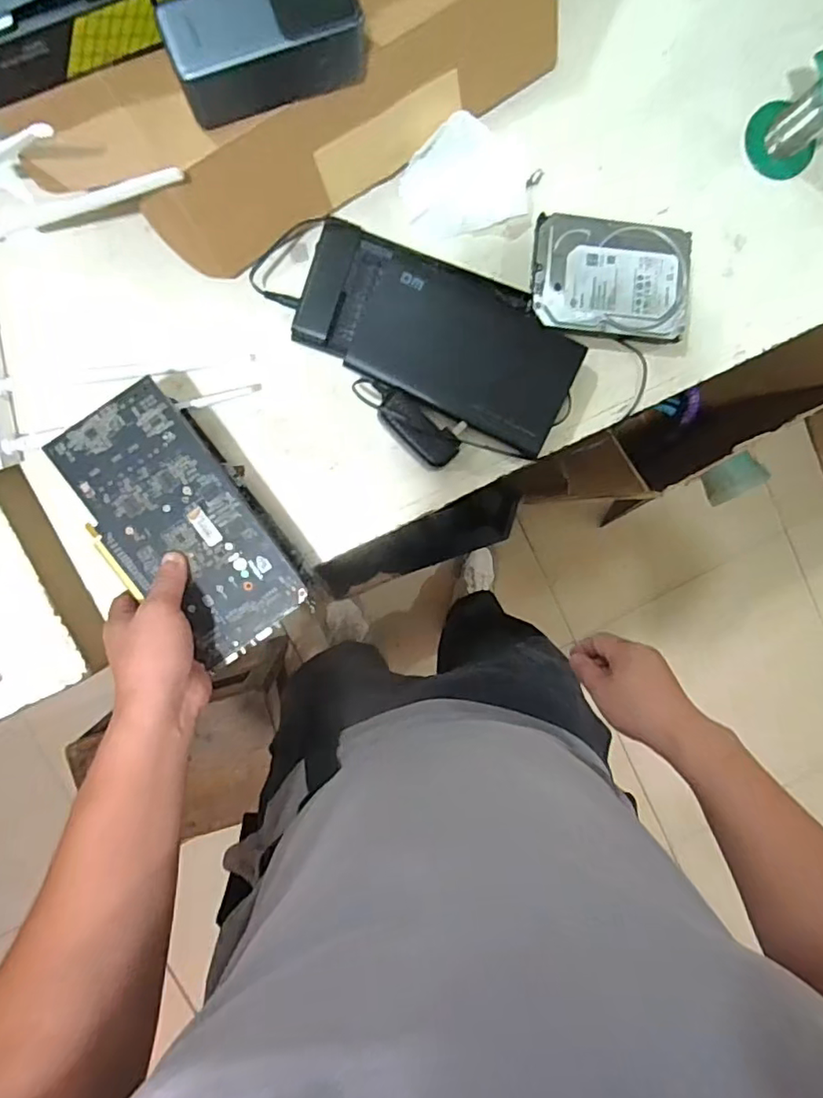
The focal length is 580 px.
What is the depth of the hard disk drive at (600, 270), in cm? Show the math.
Edge pixels: (530, 281), (690, 279)
Physical size ≈ 14.8 cm
Size in pixels = √((690 - 530)² + (281 - 279)²) = 160 px
Depth = focal length × physical size / size in pixels = 580 × 14.8 / 160 = 53.6 cm
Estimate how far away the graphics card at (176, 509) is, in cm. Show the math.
Edge pixels: (91, 413), (263, 640)
Physical size ≈ 23.0 cm
Size in pixels = √((263 - 91)² + (640 - 413)²) = 285 px
Depth = focal length × physical size / size in pixels = 580 × 23.0 / 285 = 46.8 cm
